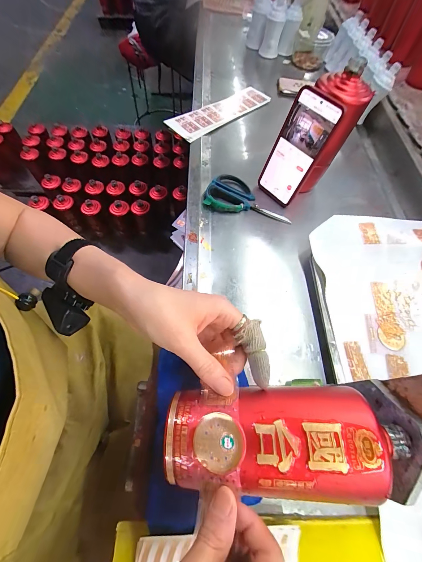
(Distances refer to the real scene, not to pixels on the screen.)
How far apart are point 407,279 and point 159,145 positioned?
1200mm

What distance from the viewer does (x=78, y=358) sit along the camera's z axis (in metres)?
0.366

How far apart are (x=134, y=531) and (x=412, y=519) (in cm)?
29.9

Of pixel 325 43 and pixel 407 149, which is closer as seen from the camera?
pixel 407 149

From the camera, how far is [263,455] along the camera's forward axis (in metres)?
0.181

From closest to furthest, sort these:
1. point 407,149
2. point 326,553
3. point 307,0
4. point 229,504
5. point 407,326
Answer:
point 229,504 → point 326,553 → point 407,326 → point 407,149 → point 307,0

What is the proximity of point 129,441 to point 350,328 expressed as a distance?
1.170 ft

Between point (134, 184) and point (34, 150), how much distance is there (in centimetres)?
52.4

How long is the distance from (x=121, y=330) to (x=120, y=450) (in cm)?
17.1

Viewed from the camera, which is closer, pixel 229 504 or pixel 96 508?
pixel 229 504

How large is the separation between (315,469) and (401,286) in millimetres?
359

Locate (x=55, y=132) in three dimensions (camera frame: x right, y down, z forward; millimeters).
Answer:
(-756, -714, 1186)

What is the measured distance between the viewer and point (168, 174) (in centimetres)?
113.1

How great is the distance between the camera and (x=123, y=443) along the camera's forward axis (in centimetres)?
33.6

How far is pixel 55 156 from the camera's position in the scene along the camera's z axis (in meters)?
1.136

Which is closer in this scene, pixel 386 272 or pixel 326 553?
pixel 326 553

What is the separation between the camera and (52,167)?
1244mm

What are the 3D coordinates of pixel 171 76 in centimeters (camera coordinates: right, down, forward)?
(-25.9, -129.6, 159.5)

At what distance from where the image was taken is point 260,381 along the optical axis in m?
0.220

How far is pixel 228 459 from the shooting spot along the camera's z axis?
0.598 feet

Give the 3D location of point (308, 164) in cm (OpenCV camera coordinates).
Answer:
(16.0, -19.3, 42.3)

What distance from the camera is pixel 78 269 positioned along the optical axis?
0.253 meters

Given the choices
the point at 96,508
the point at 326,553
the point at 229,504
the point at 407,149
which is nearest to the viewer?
the point at 229,504
